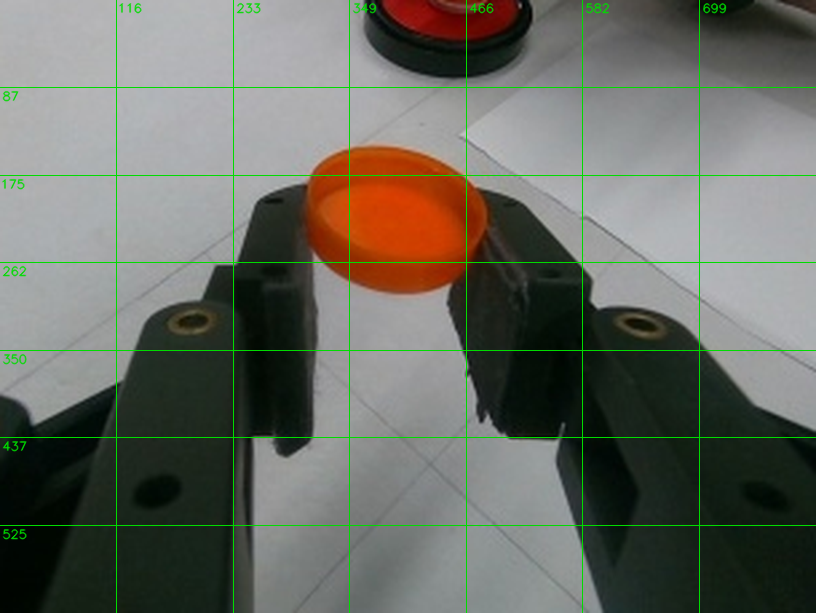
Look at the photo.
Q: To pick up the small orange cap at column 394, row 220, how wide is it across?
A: approximately 3.2 cm
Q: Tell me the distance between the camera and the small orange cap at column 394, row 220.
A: approximately 10.7 cm
